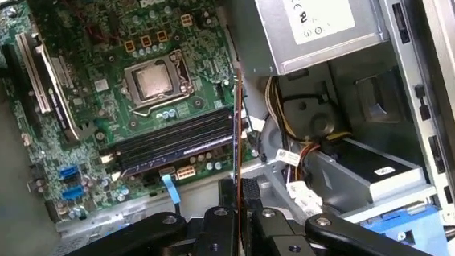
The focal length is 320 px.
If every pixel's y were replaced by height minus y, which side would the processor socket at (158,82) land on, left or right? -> left
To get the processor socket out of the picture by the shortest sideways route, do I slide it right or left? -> left
